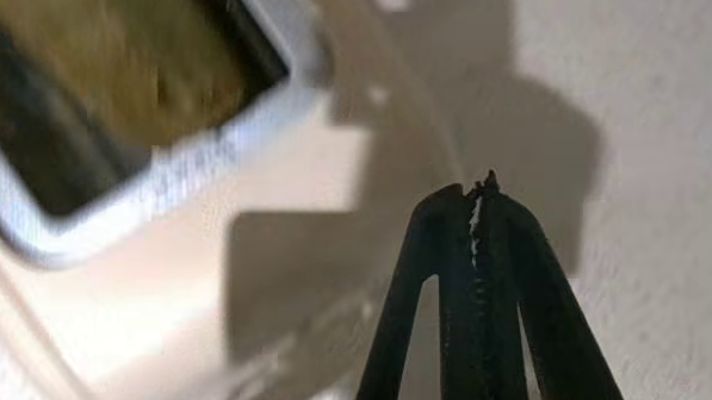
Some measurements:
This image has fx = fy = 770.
### I'm wondering how far the toaster at (167, 297) is from point (670, 69). Answer in cm. Digits only.
31.1

### I'm wondering how far point (656, 197) is from point (144, 139). Answer in cm. Digits only.
28.3

### I'm wondering how far point (704, 47) is from point (657, 362). Answer in cm. Digits only.
16.9

### I'm wondering how far point (418, 5) is from point (245, 44). Answer in cm. Digits only.
20.7

### What's the z-distance of the toaster at (167, 297) from the camera? Answer in cm. Digits only.
19.2

### Find the depth of point (657, 362). Answer in cm. Digits only.
37.5

### Does point (144, 139) appear closer to the camera than point (656, 197) in this picture?
Yes

### What is the distance between the camera and point (670, 69)? Answer in cm. Digits only.
39.9

